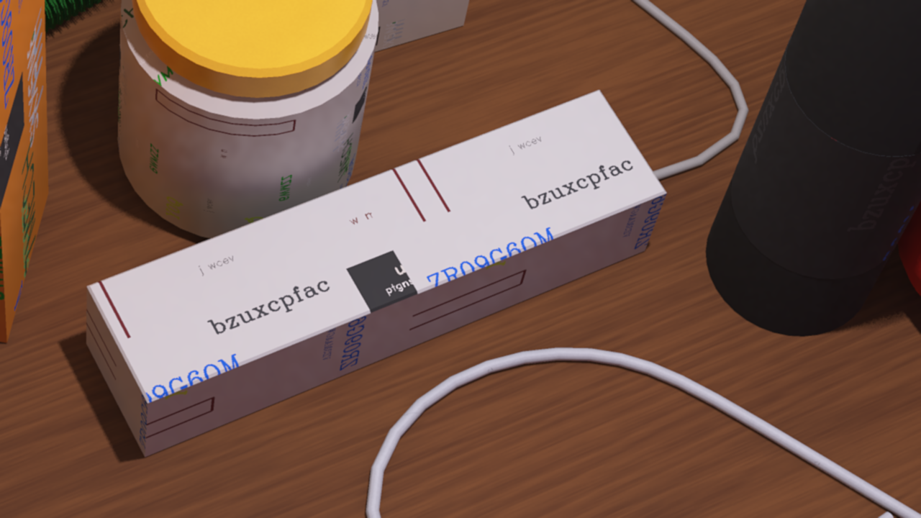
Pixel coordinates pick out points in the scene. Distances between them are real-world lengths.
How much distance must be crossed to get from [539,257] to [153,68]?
144 millimetres

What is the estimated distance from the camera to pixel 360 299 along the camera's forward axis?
31.28 inches

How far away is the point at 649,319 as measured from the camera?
0.85 meters

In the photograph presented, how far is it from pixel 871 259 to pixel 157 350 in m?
0.24

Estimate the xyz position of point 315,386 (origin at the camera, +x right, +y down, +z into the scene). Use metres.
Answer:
(-0.048, 0.043, 0.821)

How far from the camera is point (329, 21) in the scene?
773mm

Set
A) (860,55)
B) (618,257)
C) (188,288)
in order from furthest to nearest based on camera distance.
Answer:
1. (618,257)
2. (188,288)
3. (860,55)

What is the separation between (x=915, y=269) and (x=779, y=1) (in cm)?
14.2

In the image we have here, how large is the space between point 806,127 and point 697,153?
0.13m

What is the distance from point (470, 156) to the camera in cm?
82.8

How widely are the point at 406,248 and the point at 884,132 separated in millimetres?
162

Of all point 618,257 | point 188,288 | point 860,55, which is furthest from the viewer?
point 618,257

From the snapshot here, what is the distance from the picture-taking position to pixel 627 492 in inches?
32.13

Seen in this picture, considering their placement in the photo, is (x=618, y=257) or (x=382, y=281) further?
(x=618, y=257)

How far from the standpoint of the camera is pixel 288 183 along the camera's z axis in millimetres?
813

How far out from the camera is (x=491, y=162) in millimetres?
828

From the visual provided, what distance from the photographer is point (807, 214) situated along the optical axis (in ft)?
2.60

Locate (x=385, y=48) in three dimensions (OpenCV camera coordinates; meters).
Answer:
(-0.027, -0.076, 0.894)

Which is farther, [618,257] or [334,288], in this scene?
[618,257]

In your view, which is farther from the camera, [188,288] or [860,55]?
[188,288]

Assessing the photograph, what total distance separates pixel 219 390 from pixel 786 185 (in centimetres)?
19.3

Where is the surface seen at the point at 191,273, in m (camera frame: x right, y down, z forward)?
(-0.086, 0.005, 0.791)

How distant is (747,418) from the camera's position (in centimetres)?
83.2
